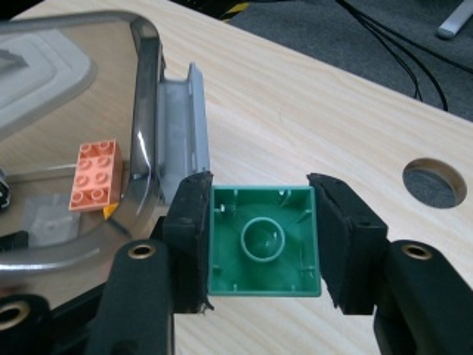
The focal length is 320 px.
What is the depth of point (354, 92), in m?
0.330
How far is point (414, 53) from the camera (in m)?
1.301
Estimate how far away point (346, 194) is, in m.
0.086
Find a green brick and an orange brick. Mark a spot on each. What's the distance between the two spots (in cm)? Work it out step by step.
Green brick: at (260, 240), depth ~ 9.4 cm
Orange brick: at (96, 176), depth ~ 25.7 cm
Gap in the image plane ~ 11.9 cm
Depth gap = 25.7 - 9.4 = 16.3 cm
Straight-line distance = sqrt(gap in the image plane**2 + depth gap**2) = sqrt(11.9**2 + 16.3**2) = 20.2 cm
